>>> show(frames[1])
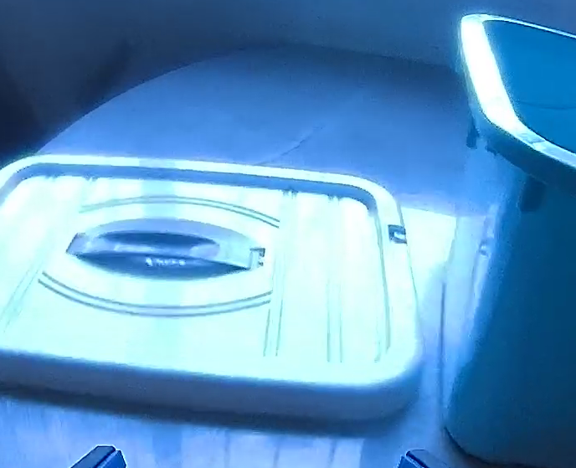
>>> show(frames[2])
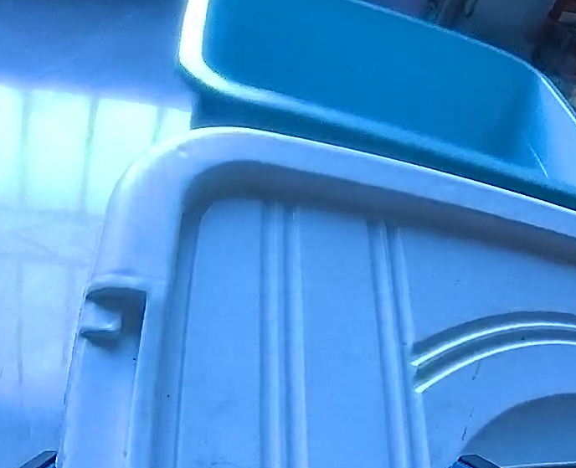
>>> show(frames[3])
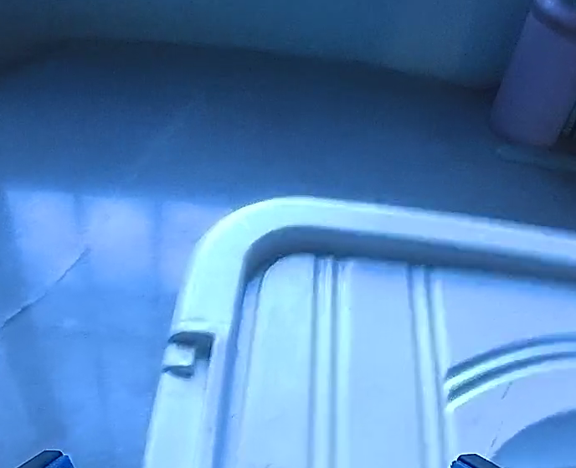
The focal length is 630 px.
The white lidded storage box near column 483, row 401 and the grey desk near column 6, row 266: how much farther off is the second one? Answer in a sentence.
It's 229mm deeper.
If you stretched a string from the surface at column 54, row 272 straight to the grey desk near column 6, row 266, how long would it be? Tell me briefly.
Straight line: 38mm.
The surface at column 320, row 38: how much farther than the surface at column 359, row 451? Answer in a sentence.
The gap is 494mm.
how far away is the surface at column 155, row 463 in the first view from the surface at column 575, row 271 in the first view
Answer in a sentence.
It's about 203mm.
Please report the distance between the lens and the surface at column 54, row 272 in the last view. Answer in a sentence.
I'd estimate 426mm.
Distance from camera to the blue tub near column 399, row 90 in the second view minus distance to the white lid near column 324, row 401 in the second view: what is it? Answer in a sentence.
The gap is 410mm.
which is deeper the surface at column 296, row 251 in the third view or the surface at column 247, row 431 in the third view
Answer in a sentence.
The surface at column 296, row 251 in the third view, it's more distant.
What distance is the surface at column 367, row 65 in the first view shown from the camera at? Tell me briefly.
Depth: 802mm.
